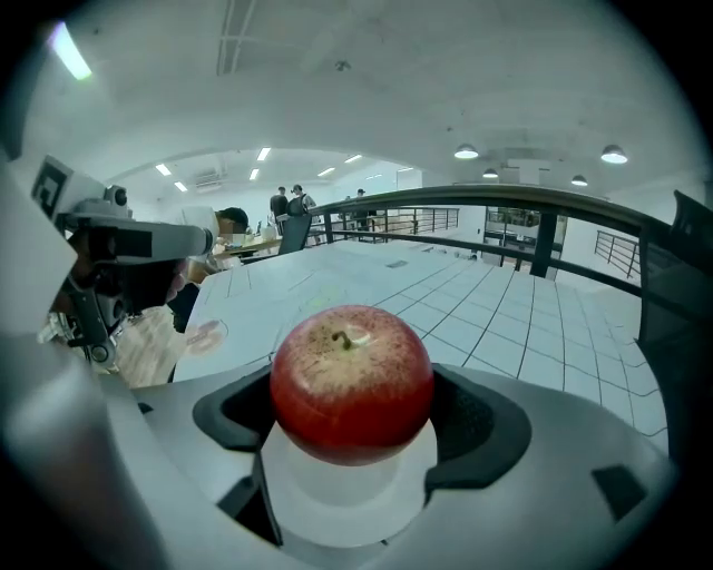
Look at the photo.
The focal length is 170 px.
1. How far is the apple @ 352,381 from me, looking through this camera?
roughly 58 mm
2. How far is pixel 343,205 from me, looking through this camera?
roughly 1142 mm
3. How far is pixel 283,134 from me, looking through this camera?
roughly 2002 mm
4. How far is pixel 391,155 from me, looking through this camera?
roughly 3191 mm
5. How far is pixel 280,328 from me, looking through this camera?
roughly 273 mm
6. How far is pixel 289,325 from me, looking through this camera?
roughly 281 mm
